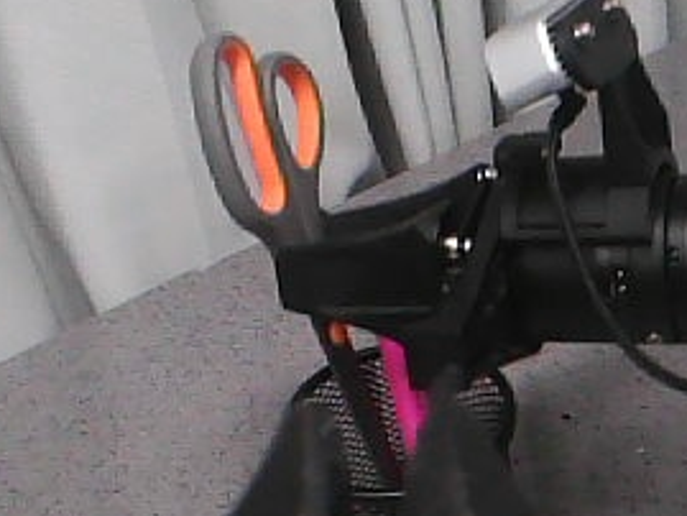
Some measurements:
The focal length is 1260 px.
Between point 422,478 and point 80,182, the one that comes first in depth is point 422,478.
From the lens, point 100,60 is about 68.3 centimeters away.
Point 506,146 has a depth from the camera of 42.9 centimeters.
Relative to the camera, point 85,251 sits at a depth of 73.6 centimeters.
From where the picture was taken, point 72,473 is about 62.7 centimeters away.
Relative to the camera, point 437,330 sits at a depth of 41.0 centimeters.
